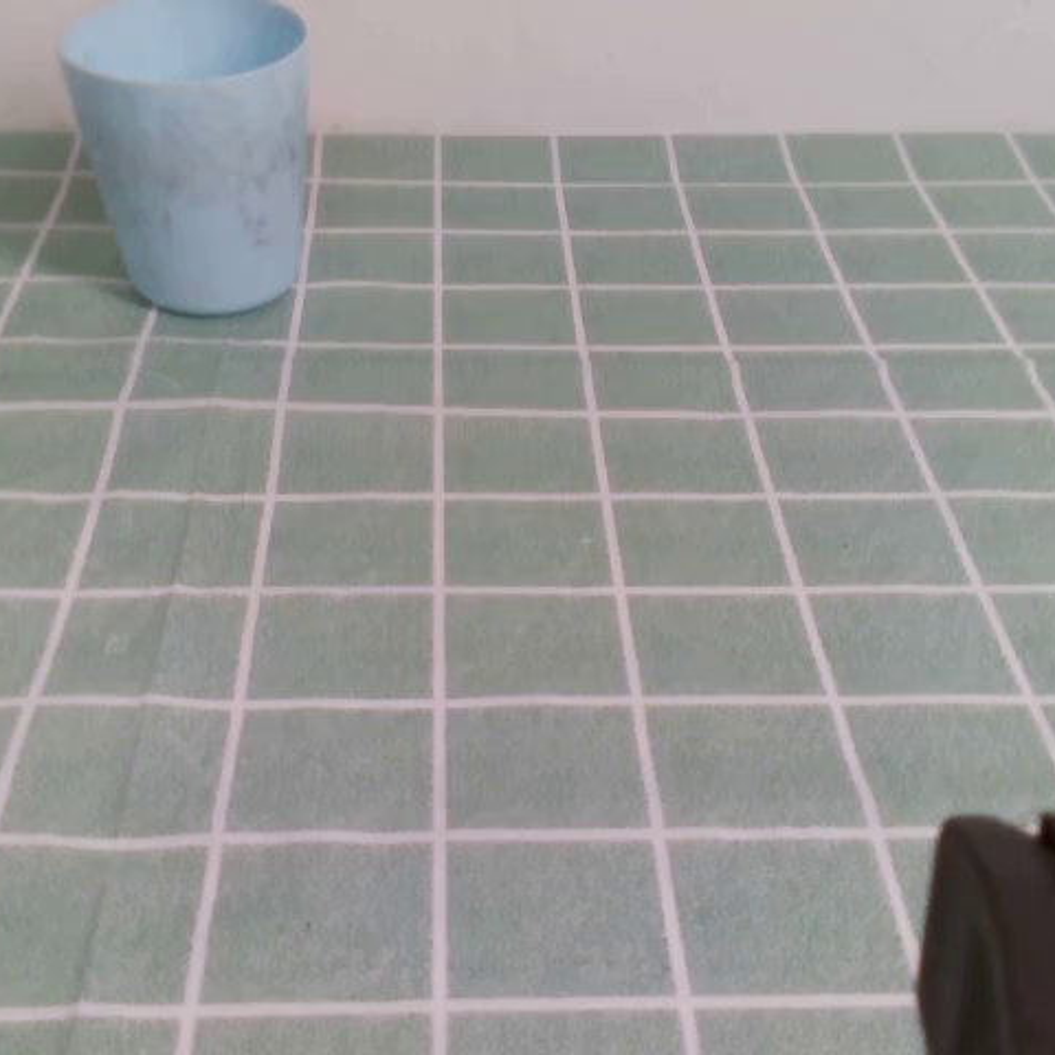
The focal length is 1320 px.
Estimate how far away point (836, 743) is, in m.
0.323
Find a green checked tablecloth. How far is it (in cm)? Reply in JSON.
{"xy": [526, 616], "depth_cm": 35.0}
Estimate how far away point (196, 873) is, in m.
0.284
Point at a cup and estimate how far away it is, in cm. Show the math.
Pixel: (192, 150)
Edge pixels: (89, 158), (308, 158)
Span in pixels = 308 - 89 = 219 px
Actual span ~ 7.0 cm
Depth = focal length * actual span / span in pixels = 1320 * 7.0 / 219 = 42.2 cm
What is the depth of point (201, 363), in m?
0.431
